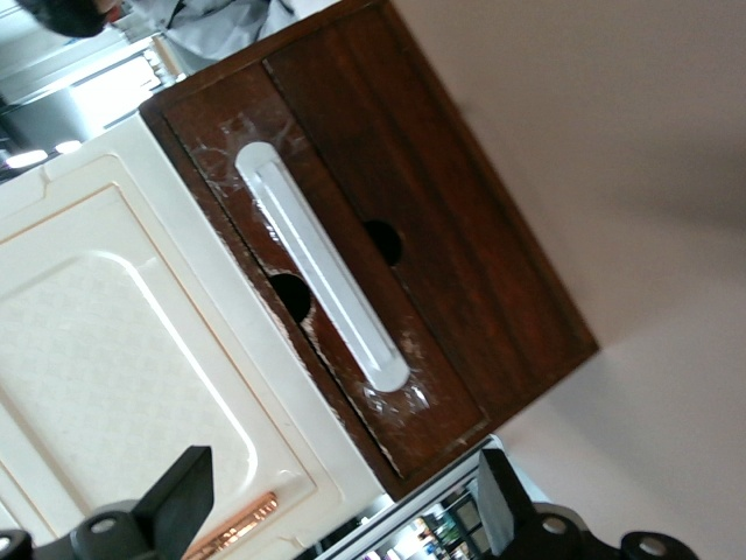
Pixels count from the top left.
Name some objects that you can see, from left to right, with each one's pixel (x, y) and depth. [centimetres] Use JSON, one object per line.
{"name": "white cabinet door", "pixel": [117, 357], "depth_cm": 31.4}
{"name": "copper metal handle", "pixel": [240, 525], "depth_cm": 32.4}
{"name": "white plastic handle", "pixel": [268, 180], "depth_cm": 30.1}
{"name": "brown wooden drawer cabinet", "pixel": [483, 323], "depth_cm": 36.1}

